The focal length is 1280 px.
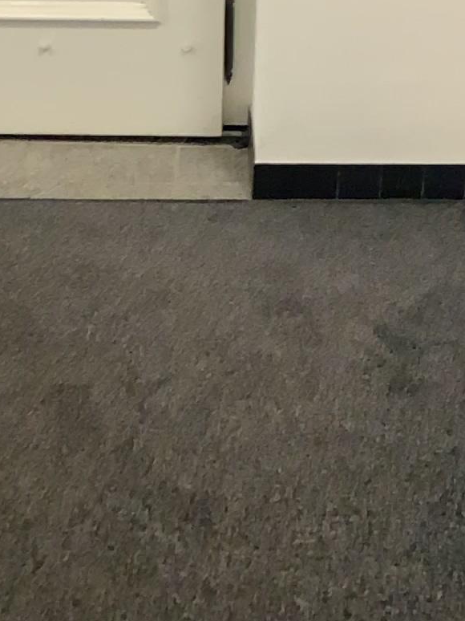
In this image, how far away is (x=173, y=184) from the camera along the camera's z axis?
3.00 meters

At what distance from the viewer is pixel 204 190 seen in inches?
117

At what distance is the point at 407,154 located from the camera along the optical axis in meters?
2.93

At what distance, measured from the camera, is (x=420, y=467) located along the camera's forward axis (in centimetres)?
219

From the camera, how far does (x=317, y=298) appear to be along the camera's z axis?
2.62 m

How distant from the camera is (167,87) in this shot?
10.2ft

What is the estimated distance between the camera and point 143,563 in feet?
6.55

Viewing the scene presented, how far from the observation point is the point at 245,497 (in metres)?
2.12

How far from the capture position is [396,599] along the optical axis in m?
1.95
